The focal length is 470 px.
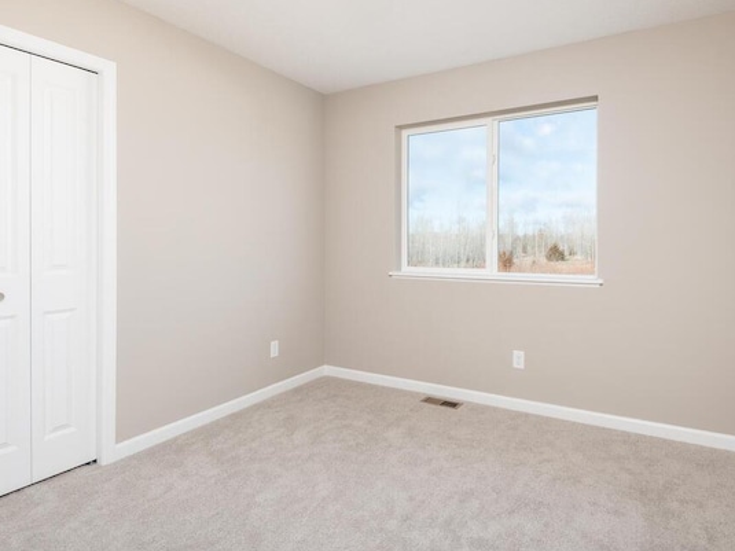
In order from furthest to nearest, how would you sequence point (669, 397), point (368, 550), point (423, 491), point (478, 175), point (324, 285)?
point (324, 285), point (478, 175), point (669, 397), point (423, 491), point (368, 550)

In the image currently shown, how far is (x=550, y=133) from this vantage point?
322cm

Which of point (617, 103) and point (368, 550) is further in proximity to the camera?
point (617, 103)

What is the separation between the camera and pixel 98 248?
2.62 meters

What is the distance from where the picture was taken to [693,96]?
260cm

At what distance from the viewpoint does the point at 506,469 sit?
248cm

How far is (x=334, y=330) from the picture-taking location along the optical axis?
424cm

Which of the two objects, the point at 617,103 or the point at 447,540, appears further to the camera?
the point at 617,103

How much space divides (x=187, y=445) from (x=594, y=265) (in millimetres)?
2825

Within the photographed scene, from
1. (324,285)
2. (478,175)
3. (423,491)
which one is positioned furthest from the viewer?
(324,285)

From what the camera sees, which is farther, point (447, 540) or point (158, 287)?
point (158, 287)

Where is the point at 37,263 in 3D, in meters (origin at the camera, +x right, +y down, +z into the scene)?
(-1.64, -0.07, 2.43)

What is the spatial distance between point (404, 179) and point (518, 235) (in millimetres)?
1104

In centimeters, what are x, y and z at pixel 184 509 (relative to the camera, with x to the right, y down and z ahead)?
(-81, 104, 220)

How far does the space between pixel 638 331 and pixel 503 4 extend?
2.13 metres

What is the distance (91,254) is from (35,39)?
108 cm

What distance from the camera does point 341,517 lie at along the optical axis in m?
2.10

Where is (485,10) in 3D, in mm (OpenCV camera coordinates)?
(679, -1522, 2570)

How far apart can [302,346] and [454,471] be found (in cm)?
193

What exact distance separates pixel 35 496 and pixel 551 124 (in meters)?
3.68

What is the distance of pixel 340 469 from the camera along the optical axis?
253 centimetres

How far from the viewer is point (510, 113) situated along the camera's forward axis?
334 centimetres

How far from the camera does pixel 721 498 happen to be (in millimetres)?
2134
